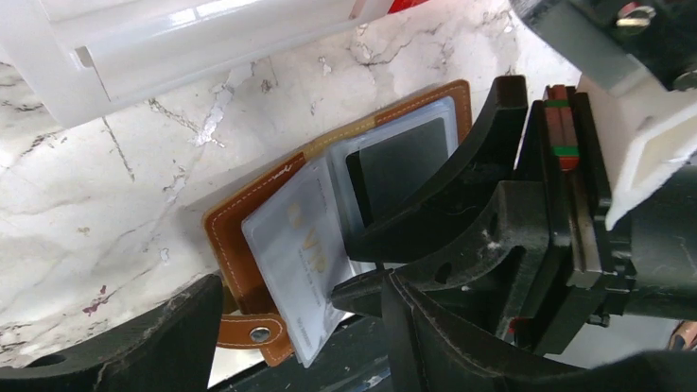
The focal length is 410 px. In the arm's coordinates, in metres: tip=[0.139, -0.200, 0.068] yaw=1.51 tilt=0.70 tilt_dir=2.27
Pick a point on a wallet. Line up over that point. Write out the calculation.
Wallet: pixel (251, 330)
Spot straight below the gripper: (267, 251)
Gap right in the picture ≈ -0.011 m
Gap up in the picture ≈ -0.036 m
Picture right, in the arm's axes = (cos(yaw), sin(yaw)) = (cos(1.51), sin(1.51)) = (0.061, 0.998)
Picture up, in the arm's axes = (-sin(yaw), cos(yaw)) = (-0.998, 0.061)
Move = gap right × picture right + gap up × picture up = -0.011 × (0.061, 0.998) + (-0.036) × (-0.998, 0.061) = (0.035, -0.013) m
Target = tip + move = (0.139, -0.200) + (0.035, -0.013) = (0.174, -0.213) m
Distance to move = √(0.035² + (-0.013)²) = 0.037 m
Lined up to begin with (within 0.02 m)? 0.037 ≥ 0.02, so no
